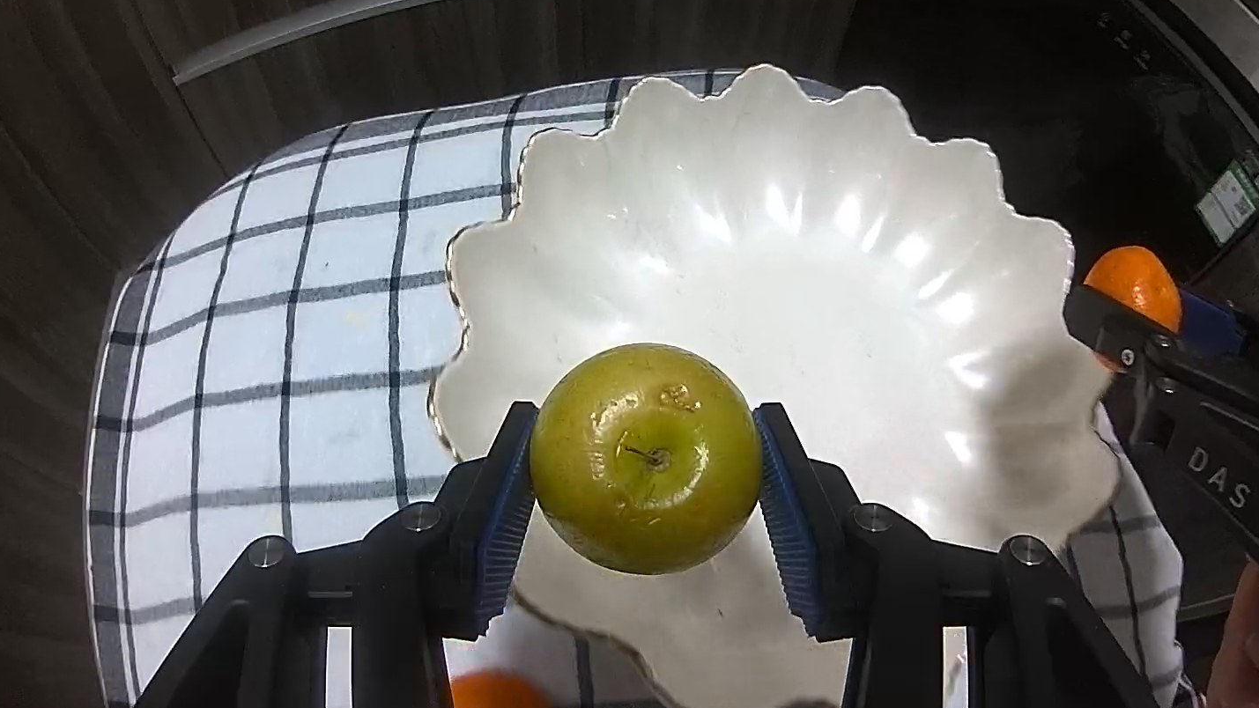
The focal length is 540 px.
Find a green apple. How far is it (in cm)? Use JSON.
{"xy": [644, 443], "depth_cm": 9.1}
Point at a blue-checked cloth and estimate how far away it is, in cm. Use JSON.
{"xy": [272, 356], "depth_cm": 22.8}
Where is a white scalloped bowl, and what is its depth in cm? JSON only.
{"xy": [850, 264], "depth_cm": 26.9}
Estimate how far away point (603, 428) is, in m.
0.09
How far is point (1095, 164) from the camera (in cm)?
38.9
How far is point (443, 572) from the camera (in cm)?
6.4
